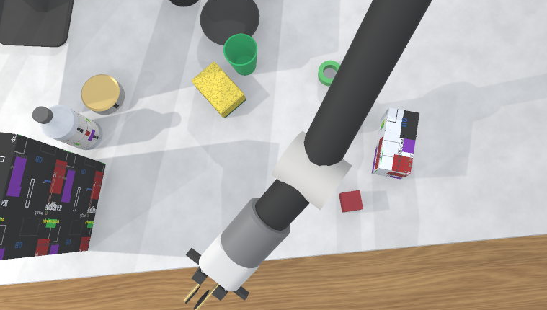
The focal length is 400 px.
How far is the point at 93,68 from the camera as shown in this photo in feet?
2.998

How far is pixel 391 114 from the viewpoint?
0.773m

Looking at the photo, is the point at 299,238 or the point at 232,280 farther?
the point at 299,238

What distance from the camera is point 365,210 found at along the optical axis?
0.820 metres

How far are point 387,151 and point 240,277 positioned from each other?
1.424ft

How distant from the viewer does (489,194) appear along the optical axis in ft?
2.660

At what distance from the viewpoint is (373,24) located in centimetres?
31.5

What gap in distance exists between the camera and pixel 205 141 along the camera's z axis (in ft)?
2.844

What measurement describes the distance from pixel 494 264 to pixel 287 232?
133.2 cm

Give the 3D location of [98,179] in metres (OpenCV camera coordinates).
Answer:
(-0.371, 0.051, 0.846)

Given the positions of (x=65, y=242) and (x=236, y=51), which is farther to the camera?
(x=236, y=51)

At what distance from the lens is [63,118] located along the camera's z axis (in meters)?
0.755

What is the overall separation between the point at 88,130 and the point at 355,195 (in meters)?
0.563

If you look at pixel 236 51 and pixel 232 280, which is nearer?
pixel 232 280

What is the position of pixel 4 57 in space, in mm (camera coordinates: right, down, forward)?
(-624, -227, 932)

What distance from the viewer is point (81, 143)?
32.66 inches

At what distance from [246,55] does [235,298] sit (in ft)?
3.132
